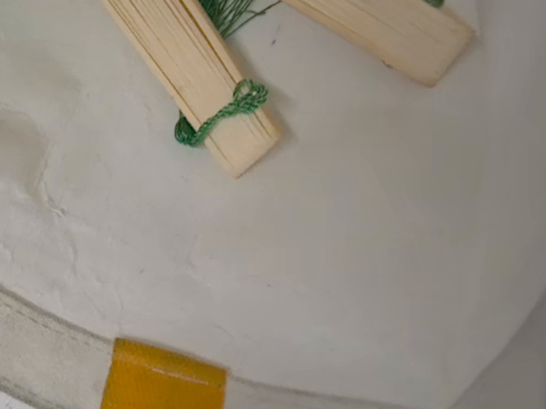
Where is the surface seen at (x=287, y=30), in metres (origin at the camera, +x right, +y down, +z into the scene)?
(0.002, -0.066, 0.257)

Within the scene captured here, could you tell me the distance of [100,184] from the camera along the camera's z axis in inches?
8.42

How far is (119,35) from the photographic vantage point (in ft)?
0.75

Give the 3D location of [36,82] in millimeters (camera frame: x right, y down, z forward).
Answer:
(-93, -46, 211)

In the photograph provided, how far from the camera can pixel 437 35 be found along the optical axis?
25.2cm

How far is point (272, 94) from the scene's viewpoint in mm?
248

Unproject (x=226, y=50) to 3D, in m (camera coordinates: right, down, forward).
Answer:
(-0.020, -0.053, 0.224)

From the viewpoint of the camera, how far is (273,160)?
0.786 feet

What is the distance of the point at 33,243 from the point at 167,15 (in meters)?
0.10

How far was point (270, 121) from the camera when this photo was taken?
0.23m

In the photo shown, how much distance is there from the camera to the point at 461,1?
0.27m

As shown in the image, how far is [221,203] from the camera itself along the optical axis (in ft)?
0.75

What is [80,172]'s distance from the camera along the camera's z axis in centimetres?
21.1
